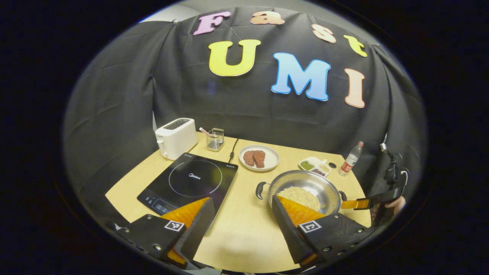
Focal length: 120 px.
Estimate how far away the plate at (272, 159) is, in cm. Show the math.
Physical size ~ 21.8 cm
Edges: (239, 158), (279, 158)
Apparent size = 279 - 239 = 40 px
Depth = focal length * physical size / apparent size = 120 * 21.8 / 40 = 65.4 cm
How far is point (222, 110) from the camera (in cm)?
79.5
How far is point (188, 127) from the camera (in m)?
0.620
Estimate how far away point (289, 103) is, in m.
0.684
